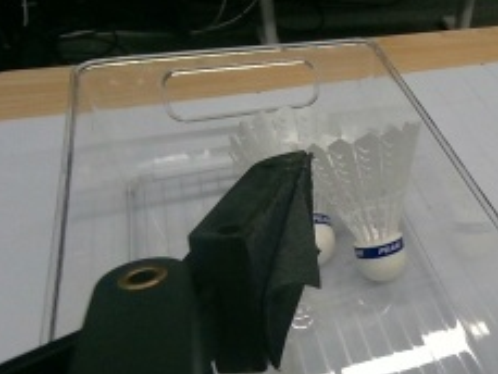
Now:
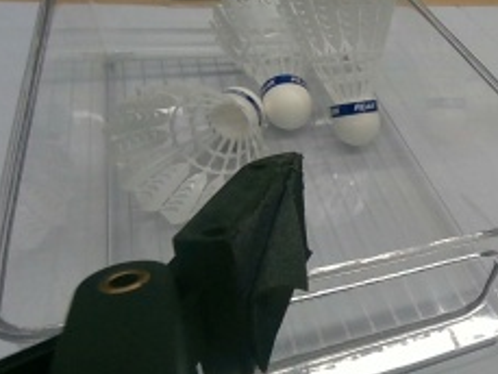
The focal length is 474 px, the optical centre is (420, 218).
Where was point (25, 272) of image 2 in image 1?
out of view
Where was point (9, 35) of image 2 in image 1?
[34, 162]
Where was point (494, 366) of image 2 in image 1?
out of view
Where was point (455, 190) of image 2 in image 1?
[487, 325]
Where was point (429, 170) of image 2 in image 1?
[459, 300]
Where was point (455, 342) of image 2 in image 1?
out of view
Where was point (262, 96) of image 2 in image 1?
hidden
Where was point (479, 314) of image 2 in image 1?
out of view
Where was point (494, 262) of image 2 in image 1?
out of view
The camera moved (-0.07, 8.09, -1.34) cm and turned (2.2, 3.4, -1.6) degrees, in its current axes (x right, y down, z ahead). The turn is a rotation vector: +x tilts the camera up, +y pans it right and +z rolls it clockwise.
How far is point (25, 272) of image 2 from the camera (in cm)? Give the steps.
Same point in image 1: out of view, so can't triangulate
Depth ≈ 10.7 cm
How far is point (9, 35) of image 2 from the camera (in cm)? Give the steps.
Same point in image 1: (34, 162)
Lens distortion: small
With the camera's turn undone = (34, 162) rotated by (-2.2, -3.4, 1.6) degrees = (-12, 166)
Parallax in y = 166 - 35 = 131 px
Pixels from centre = 166 - 218 = -52 px
Depth = (focal length * move down - pixels from centre * move ahead) / parallax = (474 * 8.09 - (-52) * (-1.34)) / 131 = (3834.66 - 69.68) / 131 = 3764.98 / 131 = 28.7 cm
